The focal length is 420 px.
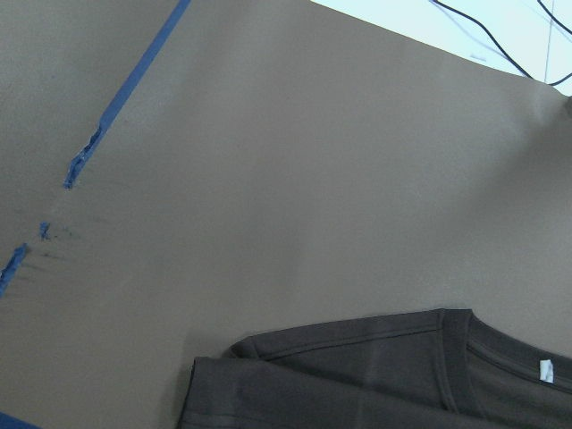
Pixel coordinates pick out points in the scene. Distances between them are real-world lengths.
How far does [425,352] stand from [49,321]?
0.25m

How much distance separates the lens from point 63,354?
25.5 centimetres

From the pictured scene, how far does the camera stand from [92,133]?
1.031 ft

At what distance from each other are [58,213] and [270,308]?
0.528 feet

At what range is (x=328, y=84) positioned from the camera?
0.36 m

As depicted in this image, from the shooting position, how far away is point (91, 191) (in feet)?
0.97

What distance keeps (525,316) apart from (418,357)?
0.303 feet

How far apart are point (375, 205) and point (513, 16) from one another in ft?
1.49

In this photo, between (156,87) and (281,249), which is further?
(156,87)

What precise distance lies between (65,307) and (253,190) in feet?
0.49

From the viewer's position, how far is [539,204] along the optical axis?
13.53 inches

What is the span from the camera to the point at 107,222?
290mm

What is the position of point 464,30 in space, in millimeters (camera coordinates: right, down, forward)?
(241, -252, 561)

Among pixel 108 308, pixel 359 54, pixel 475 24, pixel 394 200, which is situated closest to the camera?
pixel 108 308

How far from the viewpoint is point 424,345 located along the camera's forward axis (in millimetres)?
284

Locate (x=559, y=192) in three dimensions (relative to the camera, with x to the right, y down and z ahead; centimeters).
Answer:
(23.1, -2.1, 35.0)

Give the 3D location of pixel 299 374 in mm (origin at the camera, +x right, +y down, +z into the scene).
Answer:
(9, 101, 268)

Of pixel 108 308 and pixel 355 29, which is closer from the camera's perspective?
pixel 108 308

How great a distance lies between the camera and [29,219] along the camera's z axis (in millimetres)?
284

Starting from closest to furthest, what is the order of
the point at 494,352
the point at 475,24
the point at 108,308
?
the point at 108,308
the point at 494,352
the point at 475,24

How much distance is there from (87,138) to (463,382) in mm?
319

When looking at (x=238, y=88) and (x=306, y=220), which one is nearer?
(x=306, y=220)

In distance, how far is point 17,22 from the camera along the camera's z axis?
34.4 cm
